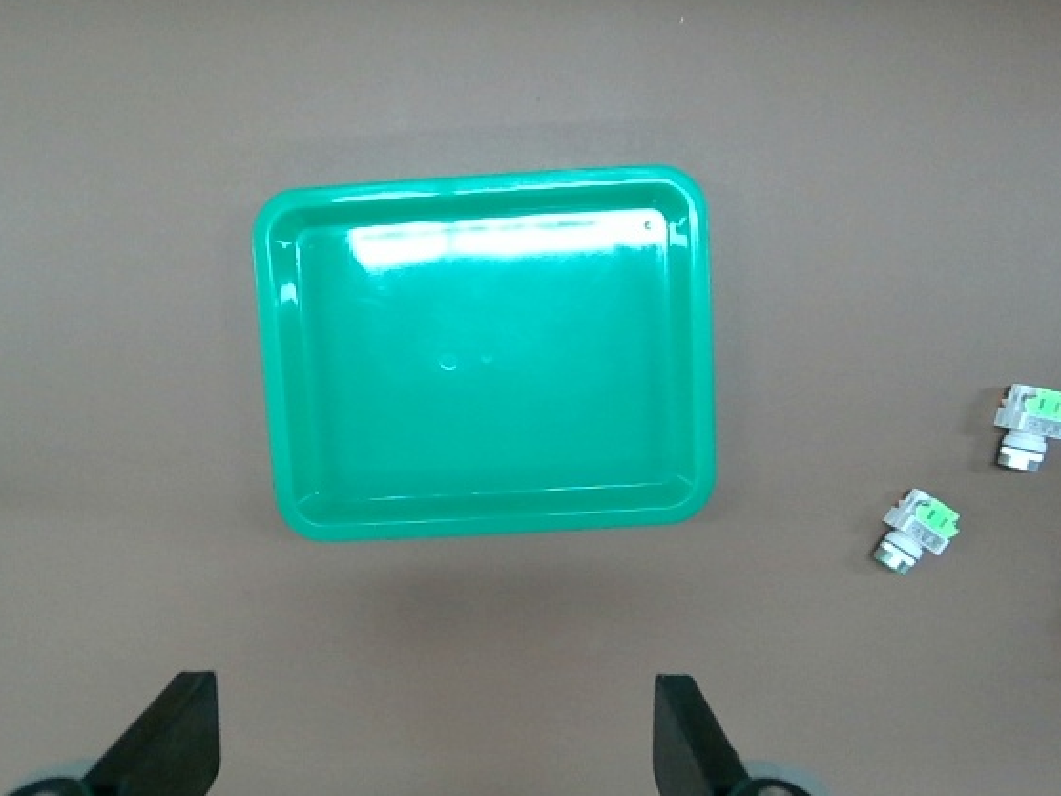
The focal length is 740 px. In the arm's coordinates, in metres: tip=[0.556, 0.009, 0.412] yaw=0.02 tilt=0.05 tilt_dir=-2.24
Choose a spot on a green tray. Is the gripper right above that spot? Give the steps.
Green tray: pixel (489, 344)
Going straight down, the gripper lands at: (491, 420)
Gap right in the picture ~ 0.000 m
Gap up in the picture ~ 0.059 m
Picture right, in the arm's axes = (cos(yaw), sin(yaw)) = (cos(0.02), sin(0.02)) = (1.000, 0.020)
Picture up, in the arm's axes = (-sin(yaw), cos(yaw)) = (-0.020, 1.000)
Move = gap right * picture right + gap up * picture up = 0.000 * (1.000, 0.020) + 0.059 * (-0.020, 1.000) = (-0.001, 0.059) m
New position = tip + move = (0.556, 0.009) + (-0.001, 0.059) = (0.555, 0.068) m
Distance to move = sqrt((-0.001)**2 + 0.059**2) = 0.059 m
Lined up (within 0.02 m)? 0.059 >= 0.02, so no
